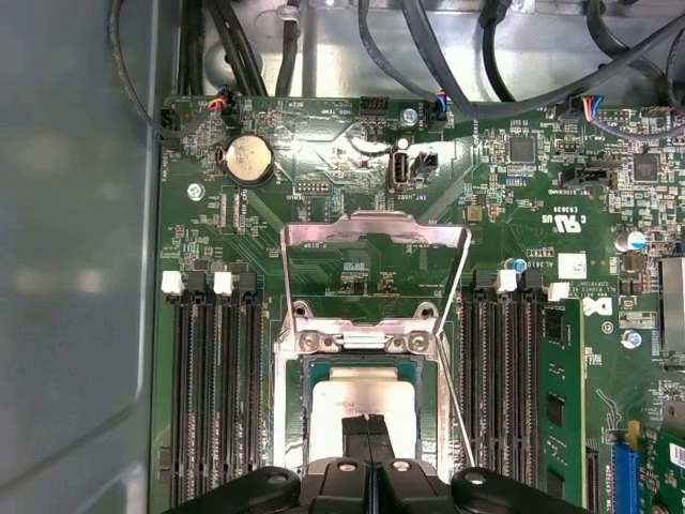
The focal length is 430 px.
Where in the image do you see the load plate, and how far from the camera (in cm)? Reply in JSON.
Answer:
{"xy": [375, 262], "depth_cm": 18.7}

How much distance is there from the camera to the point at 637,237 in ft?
0.60

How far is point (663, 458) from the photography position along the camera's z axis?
0.16 metres

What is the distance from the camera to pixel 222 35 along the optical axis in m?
0.20

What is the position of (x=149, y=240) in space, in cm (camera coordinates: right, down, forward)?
(-8.1, -0.9, 17.9)

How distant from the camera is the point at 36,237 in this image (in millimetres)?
113

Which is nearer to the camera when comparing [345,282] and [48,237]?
[48,237]

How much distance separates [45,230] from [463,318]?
15.6cm

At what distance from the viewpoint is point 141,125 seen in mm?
174

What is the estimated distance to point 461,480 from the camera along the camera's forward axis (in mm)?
102

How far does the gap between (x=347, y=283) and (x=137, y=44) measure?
0.424ft

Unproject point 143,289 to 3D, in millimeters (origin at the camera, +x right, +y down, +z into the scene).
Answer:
(-82, 12, 176)

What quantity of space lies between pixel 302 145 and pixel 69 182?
94 mm

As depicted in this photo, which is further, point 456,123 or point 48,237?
point 456,123

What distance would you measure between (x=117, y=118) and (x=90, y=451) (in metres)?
0.12

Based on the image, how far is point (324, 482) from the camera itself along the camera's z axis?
3.93 inches

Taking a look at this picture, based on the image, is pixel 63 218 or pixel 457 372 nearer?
pixel 63 218

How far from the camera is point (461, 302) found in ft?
0.61

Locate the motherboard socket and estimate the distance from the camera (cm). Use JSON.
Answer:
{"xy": [287, 375], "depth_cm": 18.1}

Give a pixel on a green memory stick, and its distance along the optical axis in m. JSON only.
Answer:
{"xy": [557, 397], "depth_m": 0.168}
